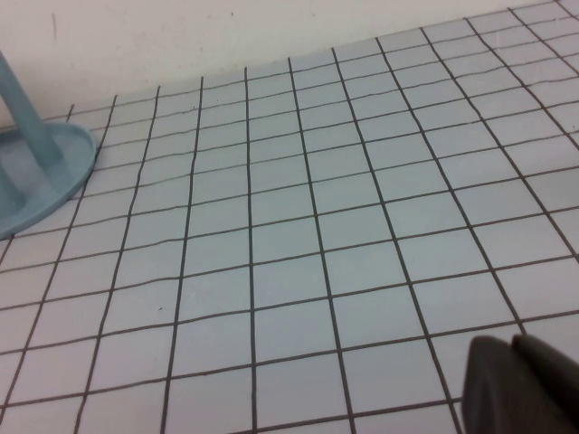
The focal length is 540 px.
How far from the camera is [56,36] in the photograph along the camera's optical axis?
0.497 meters

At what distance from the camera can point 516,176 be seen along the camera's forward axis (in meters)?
0.357

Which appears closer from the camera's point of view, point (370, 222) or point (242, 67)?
point (370, 222)

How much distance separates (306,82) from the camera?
0.495m

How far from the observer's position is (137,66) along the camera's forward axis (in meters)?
0.523

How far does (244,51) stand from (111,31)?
0.122 m

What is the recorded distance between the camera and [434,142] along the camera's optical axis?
0.399 meters

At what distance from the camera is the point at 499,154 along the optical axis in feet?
1.238

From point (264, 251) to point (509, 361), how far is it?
0.817 ft

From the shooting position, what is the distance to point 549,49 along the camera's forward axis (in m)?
0.471

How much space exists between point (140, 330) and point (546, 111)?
32.4 centimetres

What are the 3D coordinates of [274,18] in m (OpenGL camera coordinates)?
(-0.007, 0.193, -0.515)

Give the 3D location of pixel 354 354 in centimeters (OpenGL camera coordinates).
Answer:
(3.6, -6.6, -27.7)

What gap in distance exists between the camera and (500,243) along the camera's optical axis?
0.317 m

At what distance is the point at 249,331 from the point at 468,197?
0.540 feet

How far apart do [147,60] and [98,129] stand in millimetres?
86

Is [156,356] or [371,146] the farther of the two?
[371,146]

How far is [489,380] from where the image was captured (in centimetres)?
9.5

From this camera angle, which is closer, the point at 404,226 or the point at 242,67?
the point at 404,226

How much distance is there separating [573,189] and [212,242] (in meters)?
0.228

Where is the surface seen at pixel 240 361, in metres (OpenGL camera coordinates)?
(-0.022, -0.072, -0.285)
